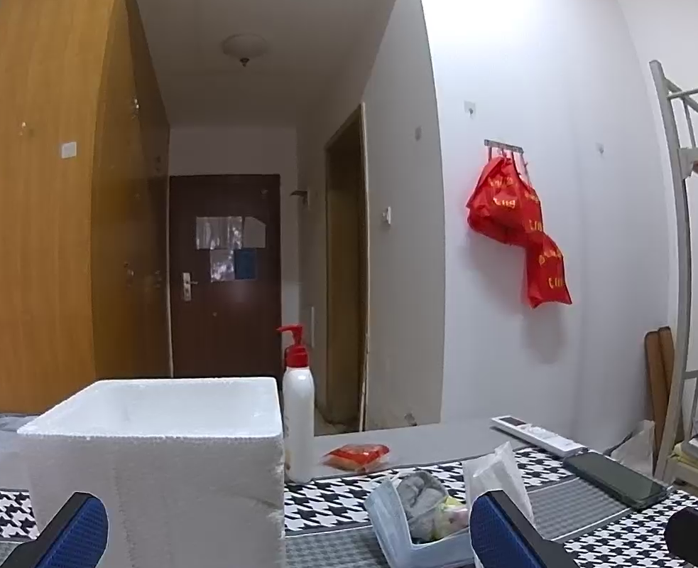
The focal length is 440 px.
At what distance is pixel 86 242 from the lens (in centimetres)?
132.6

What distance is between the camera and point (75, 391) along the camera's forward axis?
4.258 ft

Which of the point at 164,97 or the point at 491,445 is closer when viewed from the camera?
the point at 491,445

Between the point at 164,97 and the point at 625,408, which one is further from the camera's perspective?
the point at 164,97

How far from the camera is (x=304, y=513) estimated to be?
16.97 inches

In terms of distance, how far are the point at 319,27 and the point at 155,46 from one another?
1.039m

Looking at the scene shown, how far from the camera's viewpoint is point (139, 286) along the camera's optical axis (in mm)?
2302

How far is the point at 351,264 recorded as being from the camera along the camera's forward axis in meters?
3.086

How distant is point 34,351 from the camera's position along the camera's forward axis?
49.36 inches

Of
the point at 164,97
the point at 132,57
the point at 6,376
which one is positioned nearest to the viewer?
the point at 6,376

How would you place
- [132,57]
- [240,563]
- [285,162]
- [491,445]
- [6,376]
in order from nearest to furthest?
[240,563] → [491,445] → [6,376] → [132,57] → [285,162]

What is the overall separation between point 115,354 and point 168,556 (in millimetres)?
1690

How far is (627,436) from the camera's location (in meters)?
1.980

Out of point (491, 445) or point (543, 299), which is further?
point (543, 299)

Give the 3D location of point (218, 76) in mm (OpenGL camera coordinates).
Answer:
(-903, 1599, -2927)

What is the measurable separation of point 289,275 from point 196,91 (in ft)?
6.234

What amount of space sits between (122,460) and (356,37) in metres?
2.792

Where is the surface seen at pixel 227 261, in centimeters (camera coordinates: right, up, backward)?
(-111.1, 22.7, -394.5)

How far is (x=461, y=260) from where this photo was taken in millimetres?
1627

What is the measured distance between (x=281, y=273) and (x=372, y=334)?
195.2 cm

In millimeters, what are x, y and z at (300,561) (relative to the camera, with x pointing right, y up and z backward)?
(-38, -250, -339)

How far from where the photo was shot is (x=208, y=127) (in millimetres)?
3923

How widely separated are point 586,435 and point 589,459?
1.625 m
